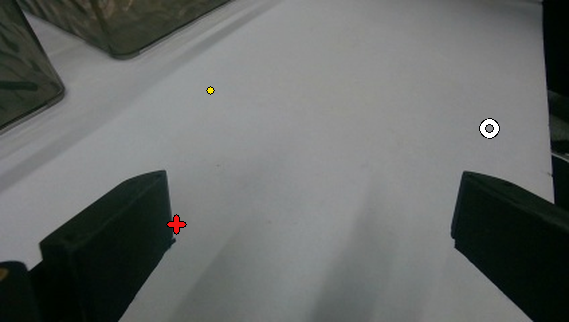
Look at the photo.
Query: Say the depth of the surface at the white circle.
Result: 7.6 inches.
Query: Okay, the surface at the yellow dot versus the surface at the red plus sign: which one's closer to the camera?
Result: The surface at the red plus sign is closer.
